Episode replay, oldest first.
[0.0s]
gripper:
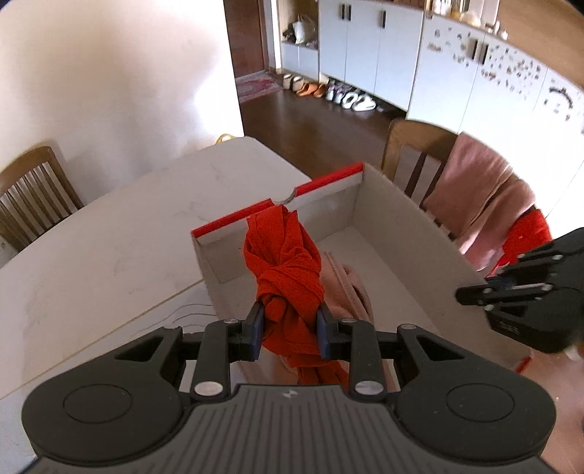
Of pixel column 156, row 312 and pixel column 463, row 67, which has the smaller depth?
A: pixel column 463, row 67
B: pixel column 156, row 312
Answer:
B
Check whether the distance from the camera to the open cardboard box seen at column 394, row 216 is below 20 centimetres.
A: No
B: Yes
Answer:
A
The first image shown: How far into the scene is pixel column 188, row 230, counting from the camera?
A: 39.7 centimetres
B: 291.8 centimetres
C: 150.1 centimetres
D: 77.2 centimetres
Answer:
A
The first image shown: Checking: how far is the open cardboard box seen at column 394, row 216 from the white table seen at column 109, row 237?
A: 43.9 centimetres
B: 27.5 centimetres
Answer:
A
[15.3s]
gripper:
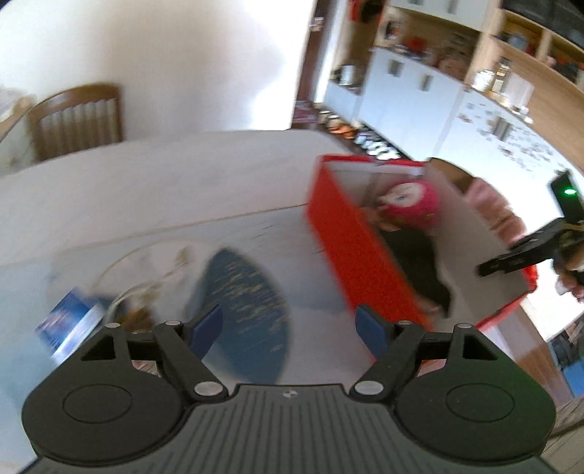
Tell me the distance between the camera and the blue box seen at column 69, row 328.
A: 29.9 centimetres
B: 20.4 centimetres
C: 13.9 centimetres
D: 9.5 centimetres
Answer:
B
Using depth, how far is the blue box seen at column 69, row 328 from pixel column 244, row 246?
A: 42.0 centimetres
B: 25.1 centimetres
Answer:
B
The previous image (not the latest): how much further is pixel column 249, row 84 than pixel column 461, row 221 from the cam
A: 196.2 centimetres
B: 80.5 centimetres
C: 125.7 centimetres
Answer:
A
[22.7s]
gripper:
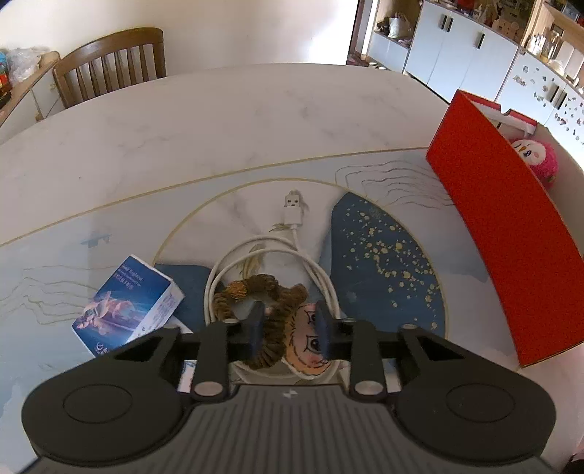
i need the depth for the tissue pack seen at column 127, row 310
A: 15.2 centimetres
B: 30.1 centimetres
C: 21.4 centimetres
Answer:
A
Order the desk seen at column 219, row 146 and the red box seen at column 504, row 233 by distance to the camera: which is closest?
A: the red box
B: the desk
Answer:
A
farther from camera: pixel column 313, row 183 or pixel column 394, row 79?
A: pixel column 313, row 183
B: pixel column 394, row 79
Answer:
B
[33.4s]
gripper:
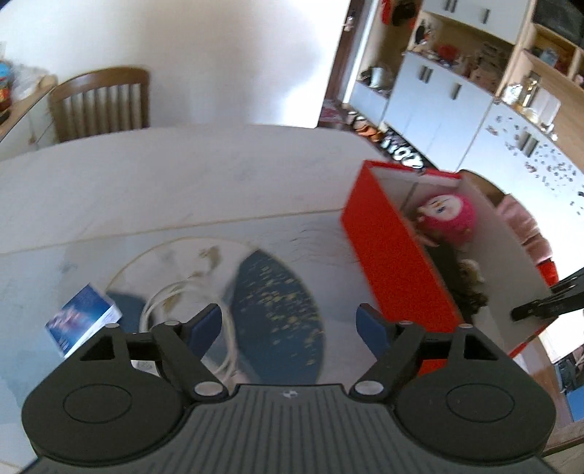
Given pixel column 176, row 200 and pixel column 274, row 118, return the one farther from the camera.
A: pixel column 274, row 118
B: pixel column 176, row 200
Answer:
A
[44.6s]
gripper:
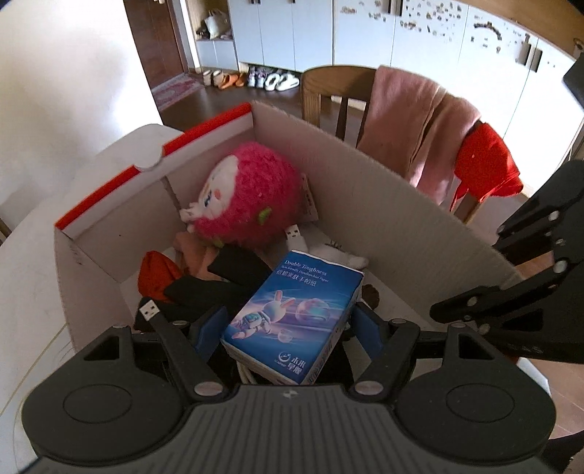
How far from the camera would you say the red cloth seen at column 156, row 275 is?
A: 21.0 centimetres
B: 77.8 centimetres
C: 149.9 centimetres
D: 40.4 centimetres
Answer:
A
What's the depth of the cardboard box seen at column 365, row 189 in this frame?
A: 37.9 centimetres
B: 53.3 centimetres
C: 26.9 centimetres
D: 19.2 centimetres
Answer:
D
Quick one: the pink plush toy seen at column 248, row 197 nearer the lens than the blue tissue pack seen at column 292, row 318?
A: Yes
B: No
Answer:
B
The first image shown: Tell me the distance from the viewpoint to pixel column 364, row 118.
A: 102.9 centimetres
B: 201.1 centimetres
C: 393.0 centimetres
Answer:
B
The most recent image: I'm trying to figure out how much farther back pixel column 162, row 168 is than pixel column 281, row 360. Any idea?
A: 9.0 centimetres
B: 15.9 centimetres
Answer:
A
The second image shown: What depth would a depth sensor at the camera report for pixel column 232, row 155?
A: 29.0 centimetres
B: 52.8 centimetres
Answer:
B
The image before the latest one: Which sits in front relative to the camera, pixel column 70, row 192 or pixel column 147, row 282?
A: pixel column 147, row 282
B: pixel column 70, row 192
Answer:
A
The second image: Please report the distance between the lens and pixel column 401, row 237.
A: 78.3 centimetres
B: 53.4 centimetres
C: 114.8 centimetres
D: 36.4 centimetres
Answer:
D
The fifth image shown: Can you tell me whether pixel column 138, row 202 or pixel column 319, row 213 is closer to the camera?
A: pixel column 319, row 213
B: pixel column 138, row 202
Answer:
B
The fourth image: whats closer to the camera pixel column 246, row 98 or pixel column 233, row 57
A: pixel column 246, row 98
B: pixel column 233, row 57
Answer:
B
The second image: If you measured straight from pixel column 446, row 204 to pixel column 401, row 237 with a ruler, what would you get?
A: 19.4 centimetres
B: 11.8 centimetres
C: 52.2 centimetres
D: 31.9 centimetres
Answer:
B
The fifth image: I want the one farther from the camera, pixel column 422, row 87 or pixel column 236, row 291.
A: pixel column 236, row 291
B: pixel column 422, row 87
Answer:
B
